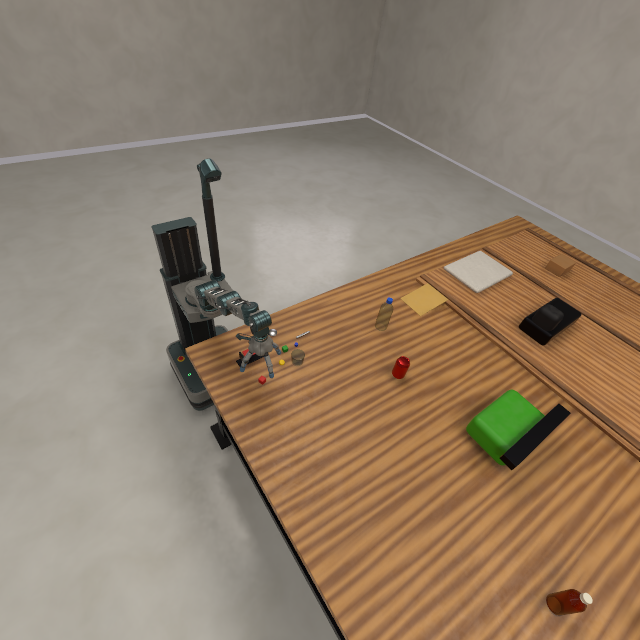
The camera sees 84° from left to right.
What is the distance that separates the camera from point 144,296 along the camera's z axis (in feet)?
10.525

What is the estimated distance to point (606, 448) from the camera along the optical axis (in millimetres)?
1684

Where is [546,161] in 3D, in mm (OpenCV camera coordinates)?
(3231, -2261, 5090)

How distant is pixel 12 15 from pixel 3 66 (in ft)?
1.774

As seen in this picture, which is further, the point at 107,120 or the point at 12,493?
the point at 107,120

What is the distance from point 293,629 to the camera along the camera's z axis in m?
1.766

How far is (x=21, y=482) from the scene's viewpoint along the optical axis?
2082 mm

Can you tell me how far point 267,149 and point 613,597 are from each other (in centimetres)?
608.7

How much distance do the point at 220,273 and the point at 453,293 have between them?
4.863ft

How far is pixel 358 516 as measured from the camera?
1.367 m

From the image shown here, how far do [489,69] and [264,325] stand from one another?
19.708 feet

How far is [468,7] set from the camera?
17.041 feet

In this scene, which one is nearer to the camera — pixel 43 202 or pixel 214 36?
pixel 43 202

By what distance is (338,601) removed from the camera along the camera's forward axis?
46.57 inches

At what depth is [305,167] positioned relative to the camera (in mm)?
5402

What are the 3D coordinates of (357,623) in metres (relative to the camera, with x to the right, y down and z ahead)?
(0.121, 0.978, 1.150)

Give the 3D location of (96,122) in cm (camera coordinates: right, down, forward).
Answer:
(-310.9, -274.7, 496.3)

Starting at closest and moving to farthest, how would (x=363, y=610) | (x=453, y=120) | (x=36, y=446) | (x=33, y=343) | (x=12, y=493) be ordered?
(x=363, y=610)
(x=12, y=493)
(x=36, y=446)
(x=33, y=343)
(x=453, y=120)

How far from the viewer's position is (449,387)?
183.0cm

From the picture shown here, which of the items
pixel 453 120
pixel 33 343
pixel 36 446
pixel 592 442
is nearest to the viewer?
pixel 592 442

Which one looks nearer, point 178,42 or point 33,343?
point 33,343

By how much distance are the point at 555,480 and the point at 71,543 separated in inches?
95.67

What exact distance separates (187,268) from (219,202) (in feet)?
8.804
